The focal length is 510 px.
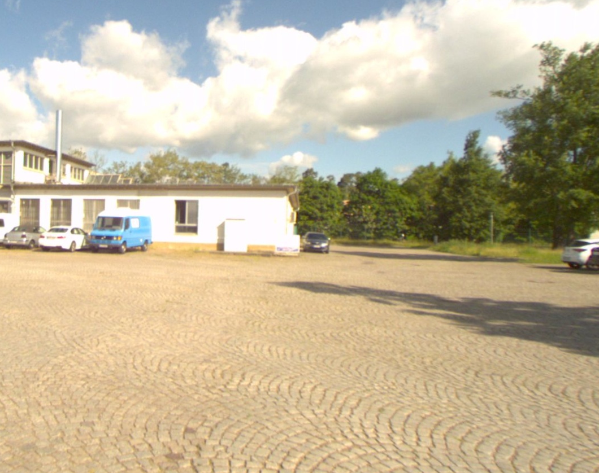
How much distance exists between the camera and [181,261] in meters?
24.4

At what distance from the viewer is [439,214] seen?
225 ft

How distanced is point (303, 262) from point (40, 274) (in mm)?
15591

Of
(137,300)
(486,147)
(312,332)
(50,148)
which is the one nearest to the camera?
(312,332)

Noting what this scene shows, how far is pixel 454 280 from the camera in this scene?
22.1 meters

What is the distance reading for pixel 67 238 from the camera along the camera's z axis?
82.2ft

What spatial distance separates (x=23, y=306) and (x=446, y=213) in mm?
62161

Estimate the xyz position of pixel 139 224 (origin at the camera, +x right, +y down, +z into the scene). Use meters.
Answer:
(-9.16, -0.64, 27.99)

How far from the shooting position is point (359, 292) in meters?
16.9

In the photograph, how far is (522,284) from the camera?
21346 mm

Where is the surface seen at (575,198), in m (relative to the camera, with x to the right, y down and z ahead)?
(12.92, -1.90, 30.94)

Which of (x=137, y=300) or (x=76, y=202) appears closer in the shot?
(x=137, y=300)

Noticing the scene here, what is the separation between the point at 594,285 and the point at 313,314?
13.9 meters

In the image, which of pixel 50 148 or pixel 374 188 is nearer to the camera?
pixel 50 148

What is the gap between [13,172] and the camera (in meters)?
32.6

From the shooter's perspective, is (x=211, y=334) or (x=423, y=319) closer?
(x=211, y=334)

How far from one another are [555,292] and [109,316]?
15217mm

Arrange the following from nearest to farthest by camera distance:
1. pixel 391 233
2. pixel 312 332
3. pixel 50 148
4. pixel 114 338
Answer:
pixel 114 338
pixel 312 332
pixel 50 148
pixel 391 233

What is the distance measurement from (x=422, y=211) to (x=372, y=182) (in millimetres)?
7880

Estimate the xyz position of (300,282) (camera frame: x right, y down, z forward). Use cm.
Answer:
(-21, 160, 1866)

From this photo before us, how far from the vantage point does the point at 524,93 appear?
53357mm

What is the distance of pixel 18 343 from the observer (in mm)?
6049

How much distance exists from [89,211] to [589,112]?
92.9 feet
